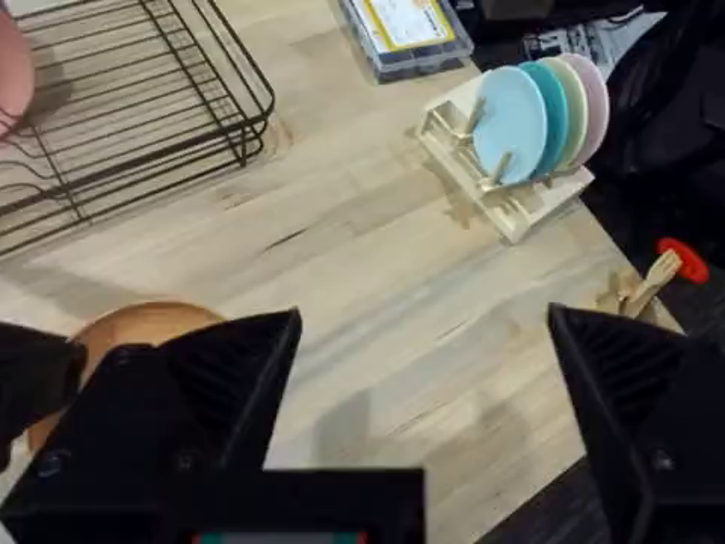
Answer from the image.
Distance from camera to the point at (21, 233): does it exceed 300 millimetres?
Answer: yes
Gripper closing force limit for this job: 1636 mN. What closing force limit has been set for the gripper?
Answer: 1636 mN
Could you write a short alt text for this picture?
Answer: A black gripper reaches over a wooden tabletop with a wire rack and some colourful toy dishes.
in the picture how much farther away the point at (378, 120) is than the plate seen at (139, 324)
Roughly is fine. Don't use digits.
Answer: two hundred three millimetres
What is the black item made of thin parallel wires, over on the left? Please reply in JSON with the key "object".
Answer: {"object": "wire rack"}
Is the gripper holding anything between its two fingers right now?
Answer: No, the space between the fingers is empty.
